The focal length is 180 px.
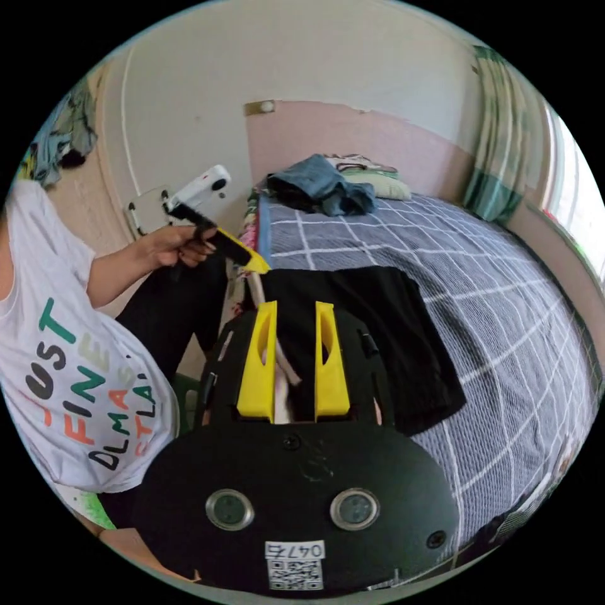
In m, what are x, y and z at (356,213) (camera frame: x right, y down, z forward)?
(0.217, -0.392, 0.660)

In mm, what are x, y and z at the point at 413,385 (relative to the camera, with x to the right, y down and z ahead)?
(178, 125, 239)

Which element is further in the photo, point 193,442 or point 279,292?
point 279,292

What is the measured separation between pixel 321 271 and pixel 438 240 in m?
0.56

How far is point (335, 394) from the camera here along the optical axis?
65mm

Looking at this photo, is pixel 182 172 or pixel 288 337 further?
pixel 182 172

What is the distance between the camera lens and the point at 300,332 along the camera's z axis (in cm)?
29.1

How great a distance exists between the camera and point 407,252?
483 mm

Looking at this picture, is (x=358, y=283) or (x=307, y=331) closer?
(x=307, y=331)

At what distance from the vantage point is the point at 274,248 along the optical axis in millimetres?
466

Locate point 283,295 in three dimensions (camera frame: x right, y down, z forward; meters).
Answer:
(-0.039, -0.025, 0.335)

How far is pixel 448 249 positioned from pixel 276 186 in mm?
828

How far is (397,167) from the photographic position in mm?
1025

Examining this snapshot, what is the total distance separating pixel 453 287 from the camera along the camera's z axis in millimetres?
394

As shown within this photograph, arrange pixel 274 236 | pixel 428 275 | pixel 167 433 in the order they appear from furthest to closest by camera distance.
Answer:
pixel 274 236 > pixel 428 275 > pixel 167 433

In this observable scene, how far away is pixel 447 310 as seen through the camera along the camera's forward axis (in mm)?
336

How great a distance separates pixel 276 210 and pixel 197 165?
0.89 meters

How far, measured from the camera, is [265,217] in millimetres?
608

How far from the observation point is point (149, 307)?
0.32 metres

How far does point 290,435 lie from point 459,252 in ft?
2.67

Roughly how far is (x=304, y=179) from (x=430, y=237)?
0.61 meters

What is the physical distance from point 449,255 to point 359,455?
2.356ft

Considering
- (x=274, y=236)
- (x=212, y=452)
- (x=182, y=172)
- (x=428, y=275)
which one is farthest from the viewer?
(x=182, y=172)
